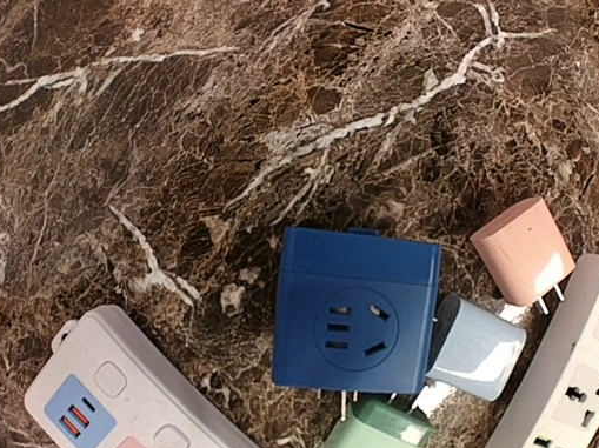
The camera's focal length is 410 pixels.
Rejecting the object shown higher in the frame, which of the pink adapter or the long power strip at (115,405) would be chosen?
Answer:
the long power strip
If a scanner moves across this frame right to left, which of the dark blue plug block at (355,302) or the small white socket strip at (552,420) gets scanned earlier?
Answer:
the small white socket strip
To list the small white socket strip at (552,420) ahead of the long power strip at (115,405) when naming things across the image from one edge to the other, which edge, right or left, do you begin at?
Answer:
right
Which image direction, left or right, takes a centred tool toward the pink adapter?
Answer:
right
To pass between the long power strip at (115,405) and the dark blue plug block at (355,302) without going around either, which side of the long power strip at (115,405) should the fingers skim past, left or right?
Answer:
right
